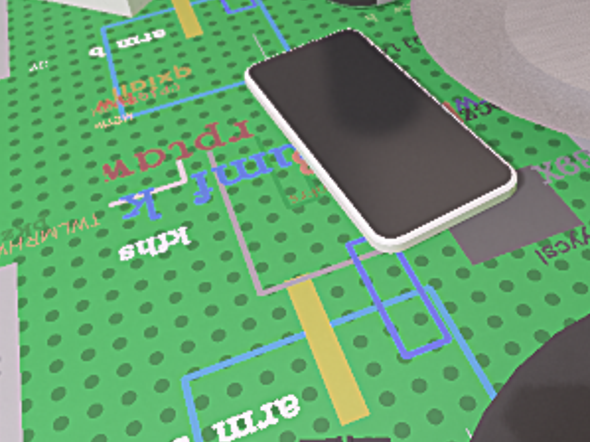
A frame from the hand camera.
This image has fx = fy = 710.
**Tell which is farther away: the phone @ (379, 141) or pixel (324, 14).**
I think pixel (324, 14).

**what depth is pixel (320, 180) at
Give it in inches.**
It's about 12.8 in away.

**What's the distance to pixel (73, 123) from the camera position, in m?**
Roughly 0.380 m.

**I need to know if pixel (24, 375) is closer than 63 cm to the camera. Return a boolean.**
True

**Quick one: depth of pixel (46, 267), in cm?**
It's 31.4 cm away.

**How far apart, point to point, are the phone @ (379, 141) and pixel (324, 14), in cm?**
About 12.9 cm, straight-line.

